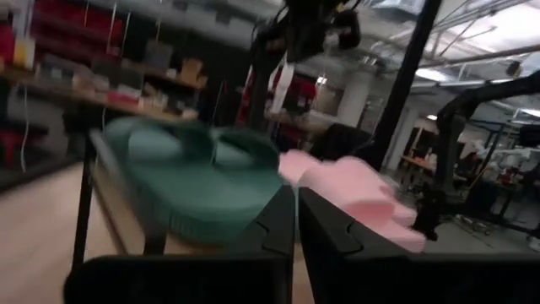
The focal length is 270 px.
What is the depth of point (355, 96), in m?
4.845
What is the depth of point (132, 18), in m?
4.705
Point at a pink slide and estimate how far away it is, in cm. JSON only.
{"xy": [364, 198], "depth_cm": 30.5}
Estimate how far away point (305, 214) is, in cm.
9.0
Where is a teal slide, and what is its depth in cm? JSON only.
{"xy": [199, 170], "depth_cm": 28.2}
